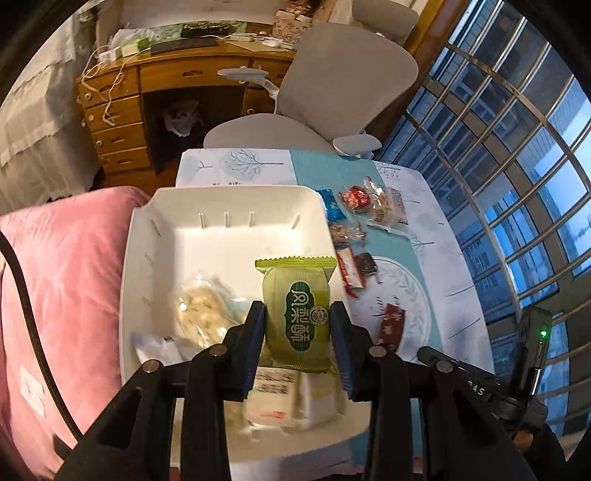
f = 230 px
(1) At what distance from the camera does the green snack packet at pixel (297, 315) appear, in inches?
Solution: 4.5 inches
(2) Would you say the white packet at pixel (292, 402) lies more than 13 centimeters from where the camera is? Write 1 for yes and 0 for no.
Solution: 1
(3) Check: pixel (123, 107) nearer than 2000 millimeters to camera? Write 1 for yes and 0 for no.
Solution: 1
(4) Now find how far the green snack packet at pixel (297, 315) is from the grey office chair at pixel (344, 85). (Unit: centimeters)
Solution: 82.7 centimeters
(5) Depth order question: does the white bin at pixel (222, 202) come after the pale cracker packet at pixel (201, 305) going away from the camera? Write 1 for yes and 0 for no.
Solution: 1
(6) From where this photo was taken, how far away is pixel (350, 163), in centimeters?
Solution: 51.5 centimeters
